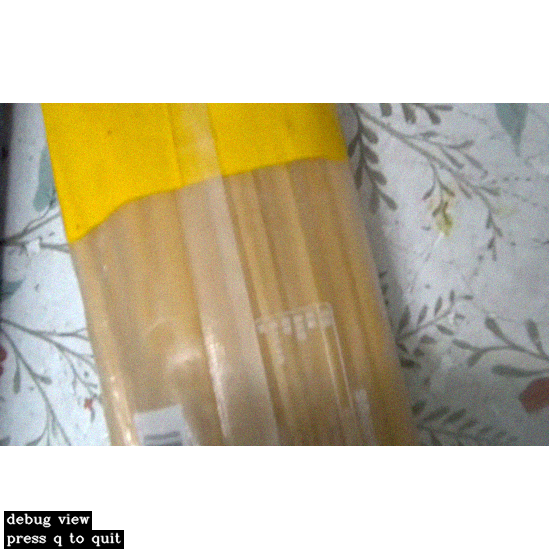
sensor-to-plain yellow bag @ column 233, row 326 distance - 9.1cm
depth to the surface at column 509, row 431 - 9.0cm
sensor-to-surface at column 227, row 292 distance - 9.4cm
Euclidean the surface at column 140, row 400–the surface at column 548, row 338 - 10.5cm
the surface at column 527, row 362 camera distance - 9.0cm
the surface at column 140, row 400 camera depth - 9.6cm
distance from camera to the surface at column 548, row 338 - 8.9cm
